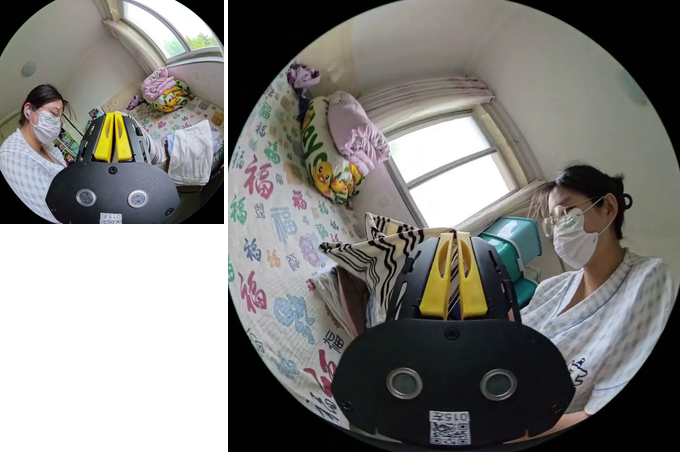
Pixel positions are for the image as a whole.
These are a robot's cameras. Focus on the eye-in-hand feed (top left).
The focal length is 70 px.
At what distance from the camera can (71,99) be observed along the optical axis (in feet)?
8.077

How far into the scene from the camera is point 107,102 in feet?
7.600

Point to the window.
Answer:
(167,31)

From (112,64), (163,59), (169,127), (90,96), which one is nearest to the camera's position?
(169,127)

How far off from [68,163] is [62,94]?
99.86 inches

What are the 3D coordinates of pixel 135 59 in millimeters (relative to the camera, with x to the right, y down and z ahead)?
(628, -1444, 1619)

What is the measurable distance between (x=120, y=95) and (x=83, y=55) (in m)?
1.757

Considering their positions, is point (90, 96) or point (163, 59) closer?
point (163, 59)

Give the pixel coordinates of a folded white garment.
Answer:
(193, 154)

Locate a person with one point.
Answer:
[29, 154]

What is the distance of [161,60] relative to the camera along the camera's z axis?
106.6cm

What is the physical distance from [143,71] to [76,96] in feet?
7.612

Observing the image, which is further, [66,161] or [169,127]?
[66,161]

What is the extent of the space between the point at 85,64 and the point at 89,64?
0.149 metres

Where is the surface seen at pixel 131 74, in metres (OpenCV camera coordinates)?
(0.539, -1.054, 1.825)

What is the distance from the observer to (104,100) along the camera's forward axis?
2295 mm

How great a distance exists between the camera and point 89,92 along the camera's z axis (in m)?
2.266

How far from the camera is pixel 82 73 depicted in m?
2.013

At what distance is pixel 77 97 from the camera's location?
2.404 meters

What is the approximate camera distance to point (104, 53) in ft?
5.534
